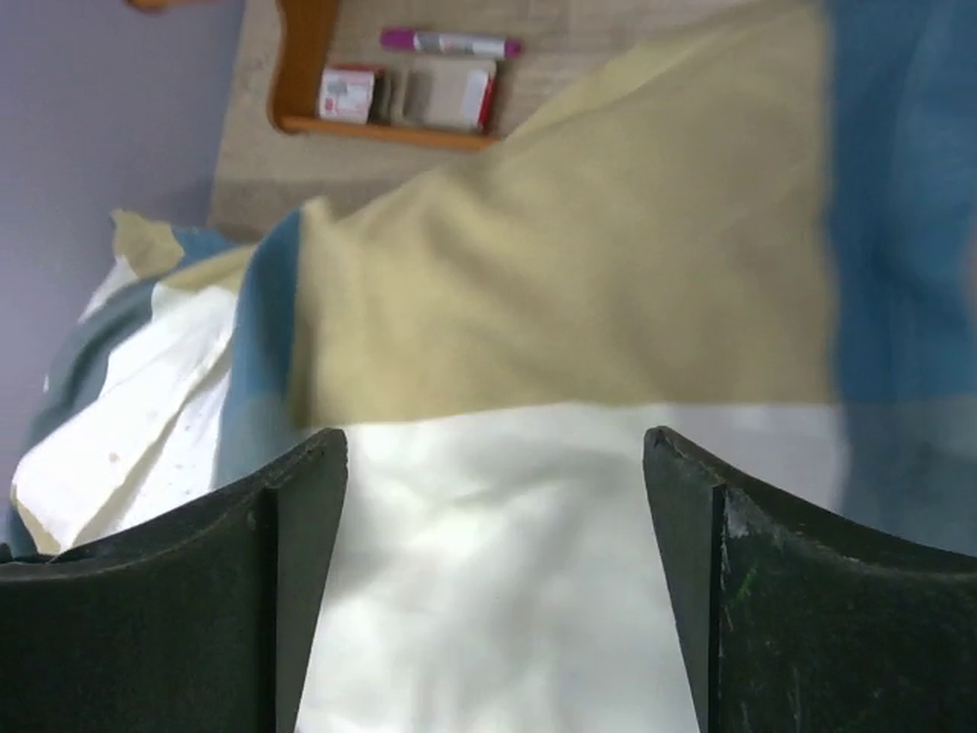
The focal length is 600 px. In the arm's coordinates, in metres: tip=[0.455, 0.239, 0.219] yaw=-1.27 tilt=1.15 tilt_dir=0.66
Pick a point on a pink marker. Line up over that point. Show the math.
Pink marker: at (451, 43)
Going straight down, the gripper lands at: (740, 443)
Error right in the picture ≈ -0.182 m
Error up in the picture ≈ 0.293 m
Picture right, in the arm's axes = (cos(yaw), sin(yaw)) = (cos(-1.27), sin(-1.27)) = (0.296, -0.955)
Picture up, in the arm's axes = (-sin(yaw), cos(yaw)) = (0.955, 0.296)
Move = error right × picture right + error up × picture up = -0.182 × (0.296, -0.955) + 0.293 × (0.955, 0.296) = (0.226, 0.261) m
Goal = tip + move = (0.455, 0.239) + (0.226, 0.261) = (0.681, 0.500) m
Length of the move = √(0.226² + 0.261²) = 0.345 m
Already lined up (within 0.02 m)? 0.345 ≥ 0.02, so no
